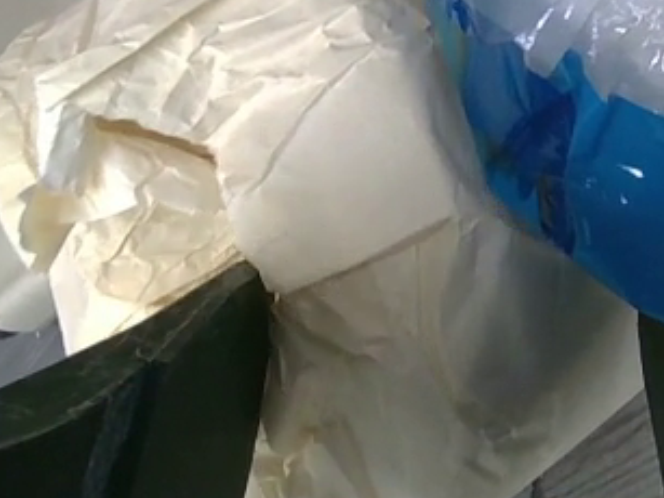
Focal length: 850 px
Q1. What's the z-distance of the spot at pixel column 375, row 273 from the camera? Report lengths in cm. Roughly is fine. Write numbers in words.
A1. Twelve centimetres

Q2. camera distance: the spot at pixel column 217, row 133 less than the spot at pixel column 46, row 392?
A2. No

Q3. What distance is the spot at pixel column 98, row 217 from the camera at? Report lengths in cm. Roughly is fine. Write numbers in words.
A3. Fourteen centimetres

Q4. Tell me the distance from the camera to the spot at pixel column 154, row 325. Report lengths in cm. Roughly is fine. Write numbers in words.
A4. Twelve centimetres

Q5. Can you tell how far the spot at pixel column 301, row 79 is from the camera? Report lengths in cm. Roughly is fine. Write numbers in words.
A5. Thirteen centimetres

Q6. Estimate the real-world distance between the spot at pixel column 301, row 79 and the spot at pixel column 46, row 392. Report lengths in cm. Roughly is fine. Write numbers in words.
A6. Six centimetres

